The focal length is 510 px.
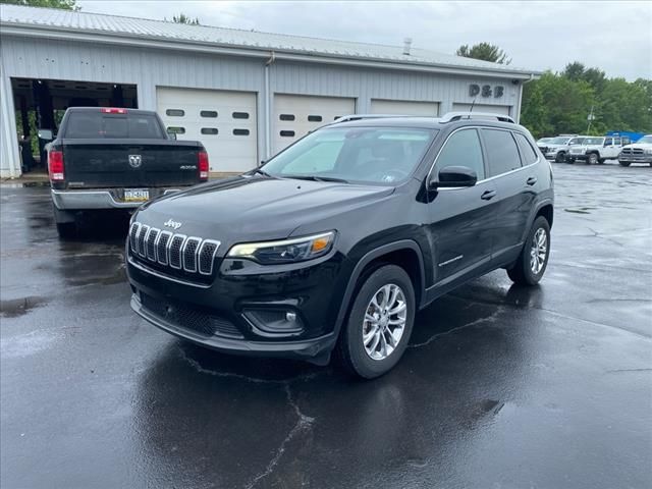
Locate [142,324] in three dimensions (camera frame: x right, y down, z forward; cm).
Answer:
(-165, 72, 453)

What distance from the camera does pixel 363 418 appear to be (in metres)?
3.16

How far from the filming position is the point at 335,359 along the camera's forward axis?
354 centimetres

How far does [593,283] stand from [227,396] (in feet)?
16.0

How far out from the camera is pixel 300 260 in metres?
3.03

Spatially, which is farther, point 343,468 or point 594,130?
point 594,130

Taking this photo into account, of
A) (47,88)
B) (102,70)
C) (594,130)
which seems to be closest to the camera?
(102,70)

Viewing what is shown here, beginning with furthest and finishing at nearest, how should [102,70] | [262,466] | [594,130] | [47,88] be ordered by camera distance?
1. [594,130]
2. [47,88]
3. [102,70]
4. [262,466]

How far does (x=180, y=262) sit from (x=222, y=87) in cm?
1459

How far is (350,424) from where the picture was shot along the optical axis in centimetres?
310

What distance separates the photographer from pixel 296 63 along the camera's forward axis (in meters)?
17.5

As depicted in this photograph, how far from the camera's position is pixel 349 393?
11.3 feet

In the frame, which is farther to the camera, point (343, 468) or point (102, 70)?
point (102, 70)

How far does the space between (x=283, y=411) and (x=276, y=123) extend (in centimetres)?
1548

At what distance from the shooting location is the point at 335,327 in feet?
10.5

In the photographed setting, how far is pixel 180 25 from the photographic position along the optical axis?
2081cm

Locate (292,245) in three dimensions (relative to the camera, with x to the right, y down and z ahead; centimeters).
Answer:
(-20, 0, 303)

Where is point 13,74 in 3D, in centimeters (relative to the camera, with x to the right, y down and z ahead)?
(-880, -478, 1426)

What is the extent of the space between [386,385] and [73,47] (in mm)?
14958

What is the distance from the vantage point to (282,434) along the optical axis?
2982 millimetres

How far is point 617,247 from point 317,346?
723cm

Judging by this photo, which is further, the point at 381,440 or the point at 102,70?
the point at 102,70

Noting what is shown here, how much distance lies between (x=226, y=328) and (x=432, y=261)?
1695 mm
